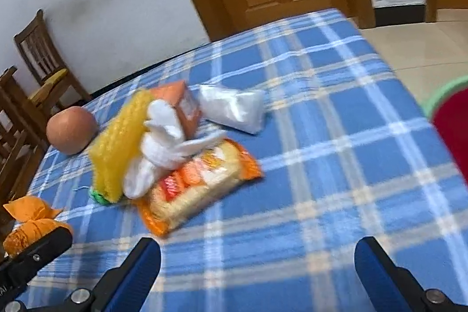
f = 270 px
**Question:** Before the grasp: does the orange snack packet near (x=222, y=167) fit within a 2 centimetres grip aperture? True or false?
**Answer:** False.

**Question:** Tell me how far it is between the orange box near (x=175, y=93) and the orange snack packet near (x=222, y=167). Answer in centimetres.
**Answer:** Approx. 10 centimetres.

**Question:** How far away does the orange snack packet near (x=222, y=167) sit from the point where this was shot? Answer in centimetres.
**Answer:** Approx. 19 centimetres.

